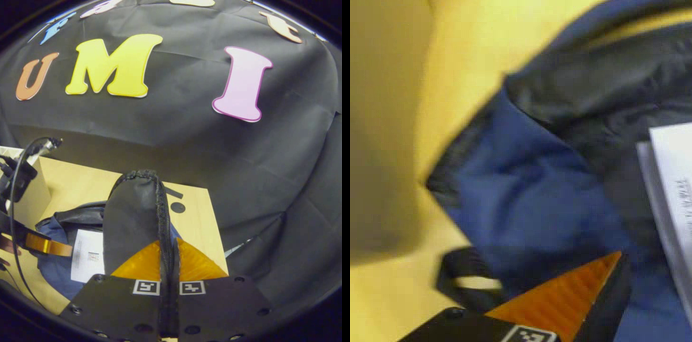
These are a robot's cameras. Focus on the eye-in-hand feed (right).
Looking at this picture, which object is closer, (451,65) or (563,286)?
(563,286)

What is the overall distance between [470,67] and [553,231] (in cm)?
15.3

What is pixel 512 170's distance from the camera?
207 mm

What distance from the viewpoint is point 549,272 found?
19.8 centimetres

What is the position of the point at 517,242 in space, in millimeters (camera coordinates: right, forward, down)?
(-6, 204, 51)

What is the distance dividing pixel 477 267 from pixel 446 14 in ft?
0.746

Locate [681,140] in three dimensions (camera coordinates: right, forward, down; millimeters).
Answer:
(92, 164, -20)

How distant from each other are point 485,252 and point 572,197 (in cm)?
7.4

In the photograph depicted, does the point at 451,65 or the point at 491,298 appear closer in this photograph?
the point at 491,298

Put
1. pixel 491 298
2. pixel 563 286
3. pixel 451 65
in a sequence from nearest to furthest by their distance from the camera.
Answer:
1. pixel 563 286
2. pixel 491 298
3. pixel 451 65

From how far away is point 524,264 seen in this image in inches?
7.94

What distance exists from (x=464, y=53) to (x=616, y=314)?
0.759 ft

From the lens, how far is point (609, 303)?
118 millimetres

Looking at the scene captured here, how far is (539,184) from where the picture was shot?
0.205 m

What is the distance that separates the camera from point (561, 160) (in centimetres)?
19.9

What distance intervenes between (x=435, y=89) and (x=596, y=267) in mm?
194

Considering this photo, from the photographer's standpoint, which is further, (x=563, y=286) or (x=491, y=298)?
(x=491, y=298)

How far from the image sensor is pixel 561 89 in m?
0.180

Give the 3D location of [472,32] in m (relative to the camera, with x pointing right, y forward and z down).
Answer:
(-0.054, 0.250, -0.123)

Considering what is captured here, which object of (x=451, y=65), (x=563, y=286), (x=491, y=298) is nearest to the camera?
(x=563, y=286)

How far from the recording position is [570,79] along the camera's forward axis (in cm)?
17.8

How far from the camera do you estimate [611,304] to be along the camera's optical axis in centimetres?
12.0

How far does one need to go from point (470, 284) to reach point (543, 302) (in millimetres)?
116
